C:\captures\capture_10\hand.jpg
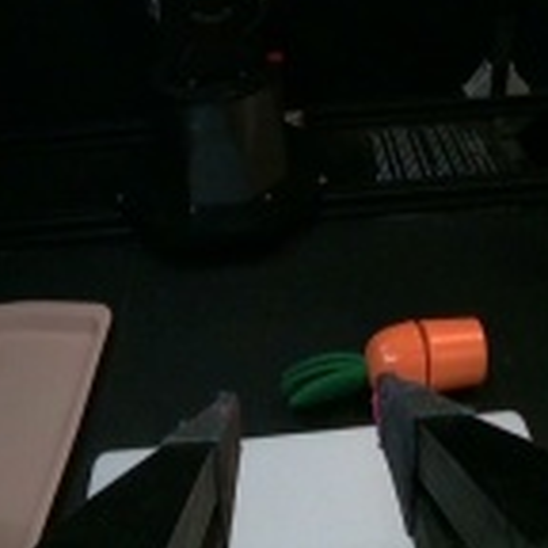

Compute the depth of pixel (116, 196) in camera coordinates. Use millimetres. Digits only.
596

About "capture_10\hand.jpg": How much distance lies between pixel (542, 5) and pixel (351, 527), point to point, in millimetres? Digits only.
522

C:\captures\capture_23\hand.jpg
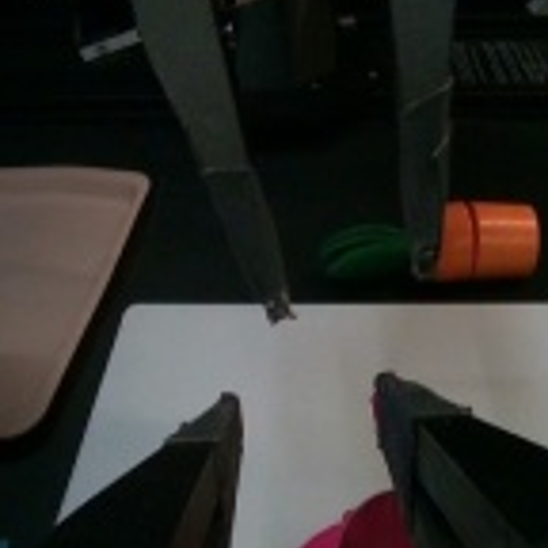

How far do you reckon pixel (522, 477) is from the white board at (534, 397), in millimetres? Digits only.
229

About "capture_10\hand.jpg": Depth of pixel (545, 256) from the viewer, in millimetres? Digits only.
477

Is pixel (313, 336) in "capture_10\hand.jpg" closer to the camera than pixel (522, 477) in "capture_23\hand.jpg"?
No.

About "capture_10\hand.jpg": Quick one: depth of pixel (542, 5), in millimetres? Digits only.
643

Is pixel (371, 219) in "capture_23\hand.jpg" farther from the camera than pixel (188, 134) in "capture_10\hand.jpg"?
No.

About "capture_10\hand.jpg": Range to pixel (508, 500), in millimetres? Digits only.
83

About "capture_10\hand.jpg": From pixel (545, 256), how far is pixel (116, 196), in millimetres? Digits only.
398

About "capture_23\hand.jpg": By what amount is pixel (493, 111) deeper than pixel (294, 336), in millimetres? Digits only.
173

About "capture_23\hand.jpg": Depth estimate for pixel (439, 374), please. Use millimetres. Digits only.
309

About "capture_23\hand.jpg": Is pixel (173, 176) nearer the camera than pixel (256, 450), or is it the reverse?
pixel (256, 450)

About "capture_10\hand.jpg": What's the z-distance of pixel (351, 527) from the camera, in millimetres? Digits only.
316

